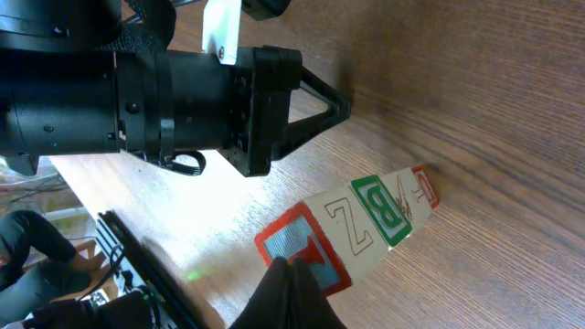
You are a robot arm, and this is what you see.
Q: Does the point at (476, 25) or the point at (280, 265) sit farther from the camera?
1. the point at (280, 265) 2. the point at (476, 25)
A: 2
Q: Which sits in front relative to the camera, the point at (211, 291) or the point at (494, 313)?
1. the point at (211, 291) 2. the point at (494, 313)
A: 2
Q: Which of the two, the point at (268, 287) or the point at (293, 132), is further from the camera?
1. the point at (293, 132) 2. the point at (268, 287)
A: 1
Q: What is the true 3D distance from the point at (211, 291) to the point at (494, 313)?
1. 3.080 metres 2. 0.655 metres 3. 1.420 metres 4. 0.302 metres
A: 4
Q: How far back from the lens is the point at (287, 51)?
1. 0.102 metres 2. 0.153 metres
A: 2
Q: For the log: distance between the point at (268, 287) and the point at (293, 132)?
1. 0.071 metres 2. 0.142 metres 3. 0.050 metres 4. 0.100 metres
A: 2
